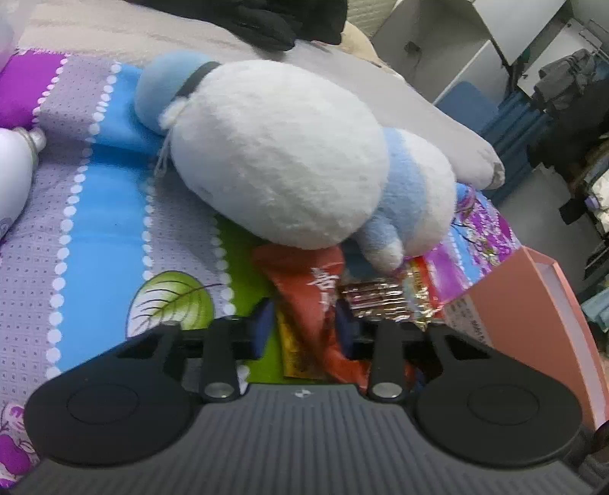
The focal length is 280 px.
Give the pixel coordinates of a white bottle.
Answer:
(11,168)

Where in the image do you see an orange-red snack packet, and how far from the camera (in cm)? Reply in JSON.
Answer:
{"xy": [316, 301], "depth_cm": 16.4}

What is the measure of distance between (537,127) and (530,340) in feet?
8.19

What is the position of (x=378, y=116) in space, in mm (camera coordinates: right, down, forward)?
(106, -173, 370)

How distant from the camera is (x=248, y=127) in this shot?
0.12 metres

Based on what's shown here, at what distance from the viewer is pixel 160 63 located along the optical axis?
0.14 meters

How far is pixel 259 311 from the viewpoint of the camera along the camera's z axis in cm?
11.8

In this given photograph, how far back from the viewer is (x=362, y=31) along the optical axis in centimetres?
142.9

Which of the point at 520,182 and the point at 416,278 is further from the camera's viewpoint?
the point at 520,182

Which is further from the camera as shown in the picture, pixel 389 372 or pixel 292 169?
pixel 292 169

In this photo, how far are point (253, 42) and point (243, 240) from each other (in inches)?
12.60

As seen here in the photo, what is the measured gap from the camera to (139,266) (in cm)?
13.3

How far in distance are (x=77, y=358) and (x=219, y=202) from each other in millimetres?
108

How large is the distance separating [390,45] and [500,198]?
151.9cm

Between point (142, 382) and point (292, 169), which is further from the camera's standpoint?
point (292, 169)

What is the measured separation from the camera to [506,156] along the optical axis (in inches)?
72.86

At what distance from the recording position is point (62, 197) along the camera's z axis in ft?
0.40

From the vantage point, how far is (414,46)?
1.61 metres

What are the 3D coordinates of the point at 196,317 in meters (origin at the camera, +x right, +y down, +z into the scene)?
(-0.055, 0.041, 0.136)
